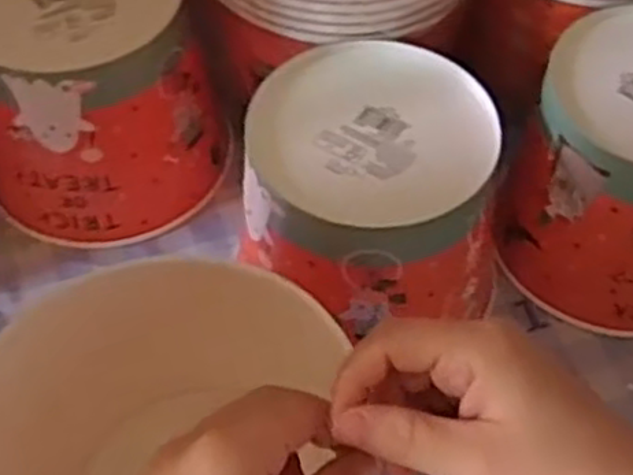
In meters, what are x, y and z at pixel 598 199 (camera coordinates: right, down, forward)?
(0.152, -0.021, 0.469)

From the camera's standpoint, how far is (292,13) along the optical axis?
1.605ft

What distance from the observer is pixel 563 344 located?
1.762 feet

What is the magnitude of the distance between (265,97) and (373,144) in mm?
63

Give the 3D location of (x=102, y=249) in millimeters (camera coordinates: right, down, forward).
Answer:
(-135, 8, 579)

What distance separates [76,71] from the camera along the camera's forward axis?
19.31 inches

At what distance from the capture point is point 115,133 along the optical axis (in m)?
0.52

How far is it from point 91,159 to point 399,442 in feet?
0.97

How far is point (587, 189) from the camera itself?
1.550 ft

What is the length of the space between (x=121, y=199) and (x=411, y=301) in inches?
7.73

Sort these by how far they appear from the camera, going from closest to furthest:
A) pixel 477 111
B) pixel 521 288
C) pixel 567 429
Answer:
pixel 567 429 → pixel 477 111 → pixel 521 288

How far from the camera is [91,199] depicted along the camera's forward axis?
0.55m

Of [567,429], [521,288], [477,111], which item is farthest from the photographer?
[521,288]

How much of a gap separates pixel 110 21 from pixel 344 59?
0.455ft

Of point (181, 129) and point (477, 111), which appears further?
point (181, 129)

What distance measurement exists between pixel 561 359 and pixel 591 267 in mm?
63

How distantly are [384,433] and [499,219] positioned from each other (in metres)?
0.29

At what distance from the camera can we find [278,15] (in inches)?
19.49

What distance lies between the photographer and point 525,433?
298mm

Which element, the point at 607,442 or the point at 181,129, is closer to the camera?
the point at 607,442

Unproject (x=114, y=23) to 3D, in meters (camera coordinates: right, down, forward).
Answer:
(-0.115, -0.122, 0.518)

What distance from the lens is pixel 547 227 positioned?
1.686ft

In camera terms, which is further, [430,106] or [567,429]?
[430,106]
